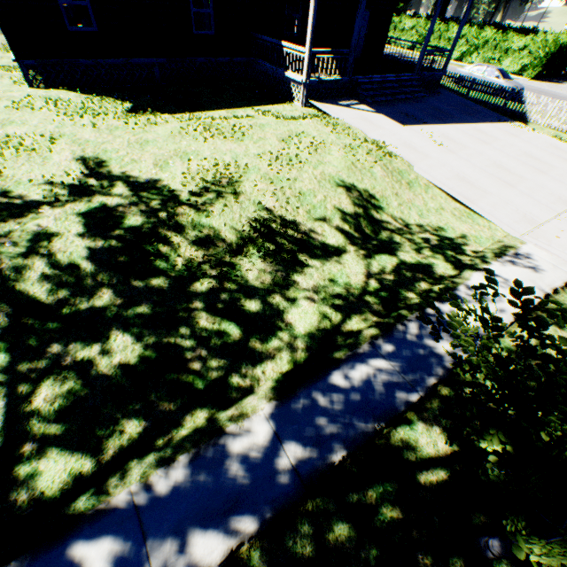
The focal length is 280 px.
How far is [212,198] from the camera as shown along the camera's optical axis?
696 centimetres

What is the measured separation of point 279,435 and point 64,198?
6839mm

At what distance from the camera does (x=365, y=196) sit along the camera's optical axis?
26.2 ft

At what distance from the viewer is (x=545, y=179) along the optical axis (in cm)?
1065

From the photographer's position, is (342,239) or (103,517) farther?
(342,239)

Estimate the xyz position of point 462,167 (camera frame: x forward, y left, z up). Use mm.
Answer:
(10383, -6570, 4234)

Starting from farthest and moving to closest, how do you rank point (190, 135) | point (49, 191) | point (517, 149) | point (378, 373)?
point (517, 149) → point (190, 135) → point (49, 191) → point (378, 373)

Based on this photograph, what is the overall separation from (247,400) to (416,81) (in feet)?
63.4

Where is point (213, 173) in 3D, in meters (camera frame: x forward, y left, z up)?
(7.69, 1.91, 2.99)

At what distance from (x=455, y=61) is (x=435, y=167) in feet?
108

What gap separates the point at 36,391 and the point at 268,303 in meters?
3.78

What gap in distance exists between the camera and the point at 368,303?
5.83m

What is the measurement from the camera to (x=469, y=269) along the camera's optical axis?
668 centimetres

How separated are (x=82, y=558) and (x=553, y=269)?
10.1 meters

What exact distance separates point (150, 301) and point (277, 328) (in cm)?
242

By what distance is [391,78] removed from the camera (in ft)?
47.6

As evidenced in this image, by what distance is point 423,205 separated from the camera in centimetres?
863

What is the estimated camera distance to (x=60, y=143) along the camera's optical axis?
8.01 meters

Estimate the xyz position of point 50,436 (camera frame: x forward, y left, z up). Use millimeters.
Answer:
(3746, 3085, -2019)

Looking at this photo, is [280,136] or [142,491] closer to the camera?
[142,491]

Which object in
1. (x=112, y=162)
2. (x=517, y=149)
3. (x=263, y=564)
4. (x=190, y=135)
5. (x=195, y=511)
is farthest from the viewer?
(x=517, y=149)

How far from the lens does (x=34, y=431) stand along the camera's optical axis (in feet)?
12.4
